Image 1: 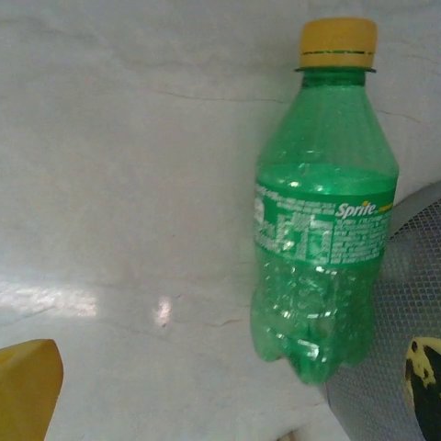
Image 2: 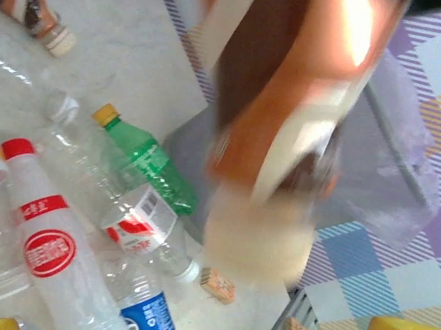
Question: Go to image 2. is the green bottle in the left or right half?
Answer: left

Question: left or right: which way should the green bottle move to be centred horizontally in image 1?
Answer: left

